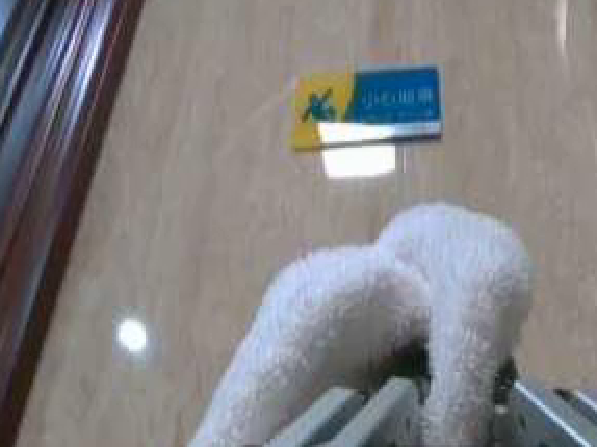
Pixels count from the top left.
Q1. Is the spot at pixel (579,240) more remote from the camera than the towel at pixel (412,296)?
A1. Yep.

